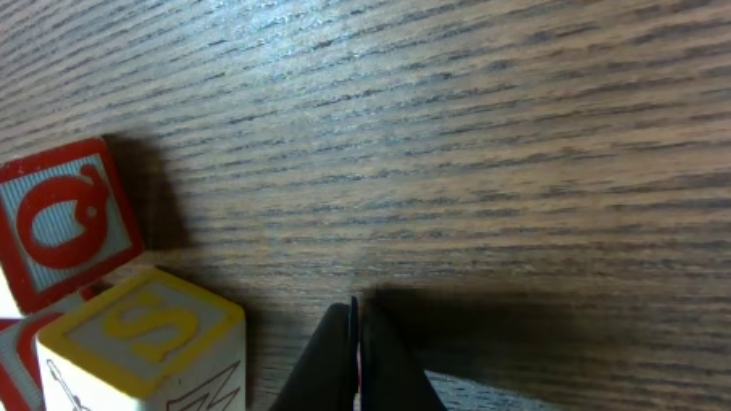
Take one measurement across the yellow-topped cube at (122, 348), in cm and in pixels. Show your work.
Physical span ≈ 3.8 cm
Edge pixels: (37, 348), (244, 348)
Span in the image = 244 - 37 = 207 px
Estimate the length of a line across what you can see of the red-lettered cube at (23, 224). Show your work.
Physical span ≈ 2.9 cm
Edge pixels: (3, 163), (50, 304)
Span in the image = √((50 - 3)² + (304 - 163)²) = 149 px
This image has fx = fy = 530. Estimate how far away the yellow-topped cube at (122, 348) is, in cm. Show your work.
Distance from the camera = focal length × physical span / span in the image = 530 × 3.8 / 207 = 9.7 cm
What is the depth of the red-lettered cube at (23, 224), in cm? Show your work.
Distance from the camera = focal length × physical span / span in the image = 530 × 2.9 / 149 = 10.3 cm
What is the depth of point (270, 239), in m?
0.103
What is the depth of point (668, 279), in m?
0.071
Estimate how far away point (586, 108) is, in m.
0.070
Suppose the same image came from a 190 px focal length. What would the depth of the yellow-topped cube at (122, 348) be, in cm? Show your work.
Distance from the camera = focal length × physical span / span in the image = 190 × 3.8 / 207 = 3.5 cm
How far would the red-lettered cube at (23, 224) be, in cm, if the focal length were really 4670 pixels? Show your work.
Distance from the camera = focal length × physical span / span in the image = 4670 × 2.9 / 149 = 90.9 cm
